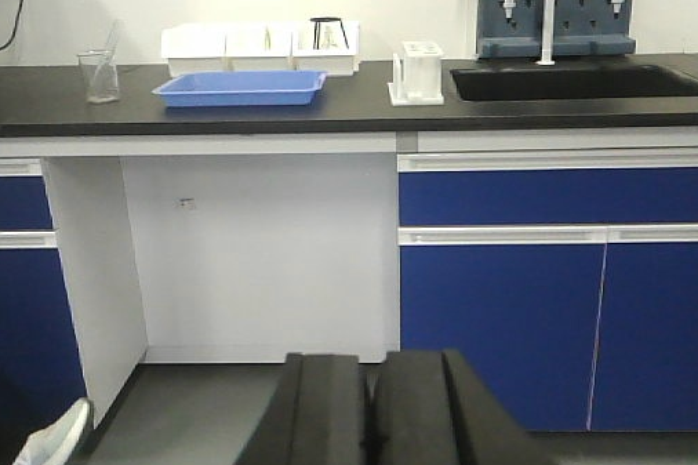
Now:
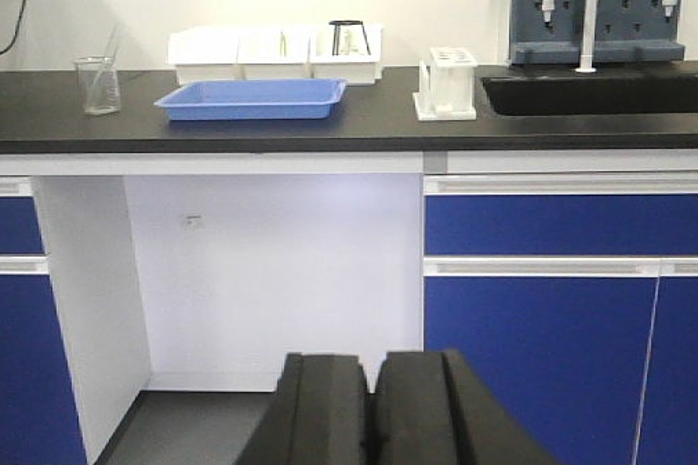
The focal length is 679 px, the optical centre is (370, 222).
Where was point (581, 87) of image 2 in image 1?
[541, 78]
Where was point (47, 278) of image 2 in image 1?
[56, 251]
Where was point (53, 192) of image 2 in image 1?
[60, 172]
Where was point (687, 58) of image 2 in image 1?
[638, 52]
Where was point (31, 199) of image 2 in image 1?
[40, 178]
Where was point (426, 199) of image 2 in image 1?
[400, 175]
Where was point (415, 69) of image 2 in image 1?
[390, 62]
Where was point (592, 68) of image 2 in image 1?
[552, 61]
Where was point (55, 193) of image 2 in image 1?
[63, 173]
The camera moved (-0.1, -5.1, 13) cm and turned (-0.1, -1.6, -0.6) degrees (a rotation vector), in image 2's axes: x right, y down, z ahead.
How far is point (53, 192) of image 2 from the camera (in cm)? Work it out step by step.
Same point in image 1: (60, 172)
Lens distortion: small
With the camera's turn undone = (60, 172) rotated by (0.1, 1.6, 0.6) degrees = (83, 168)
Parallax in x = 83 - 53 = 30 px
Pixels from centre = 83 - 370 = -287 px
Depth = (focal length * move right - pixels from centre * move ahead) / parallax = (679 * (-0.1) - (-287) * 13) / 30 = (-67.9 - (-3731)) / 30 = 3663.1 / 30 = 122.1 cm
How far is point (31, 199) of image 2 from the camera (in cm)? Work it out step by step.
Same point in image 1: (40, 178)
Lens distortion: small
With the camera's turn undone = (40, 178) rotated by (0.1, 1.6, 0.6) degrees = (64, 174)
Parallax in x = 64 - 31 = 33 px
Pixels from centre = 64 - 370 = -306 px
Depth = (focal length * move right - pixels from centre * move ahead) / parallax = (679 * (-0.1) - (-306) * 13) / 33 = (-67.9 - (-3978)) / 33 = 3910.1 / 33 = 118.5 cm
